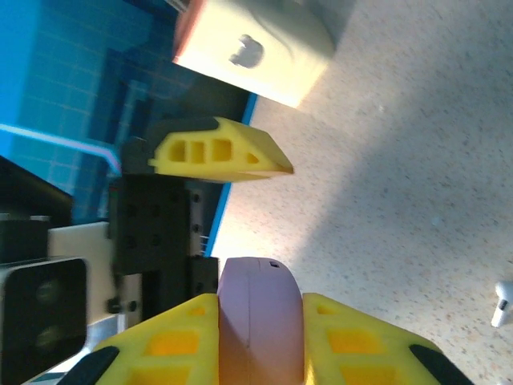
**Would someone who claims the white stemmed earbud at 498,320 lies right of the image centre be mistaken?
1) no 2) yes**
1

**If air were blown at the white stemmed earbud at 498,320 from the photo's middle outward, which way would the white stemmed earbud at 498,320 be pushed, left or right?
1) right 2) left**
1

